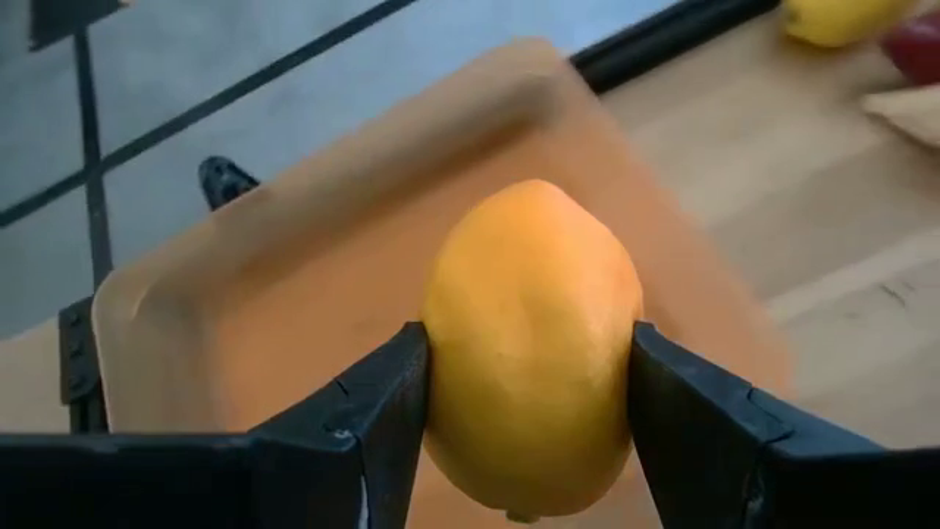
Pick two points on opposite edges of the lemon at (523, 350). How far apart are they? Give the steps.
Physical size ≈ 3.9 cm
Edge pixels: (431, 343), (627, 359)
Size in pixels = √((627 - 431)² + (359 - 343)²) = 197 px
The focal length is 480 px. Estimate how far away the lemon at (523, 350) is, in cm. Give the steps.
Depth = focal length · physical size / size in pixels = 480 · 3.9 / 197 = 9.5 cm
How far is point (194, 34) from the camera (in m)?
1.696
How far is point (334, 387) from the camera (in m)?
0.076
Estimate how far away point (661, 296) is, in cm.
23.7
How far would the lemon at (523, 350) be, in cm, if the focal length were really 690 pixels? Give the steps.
Depth = focal length · physical size / size in pixels = 690 · 3.9 / 197 = 13.7 cm
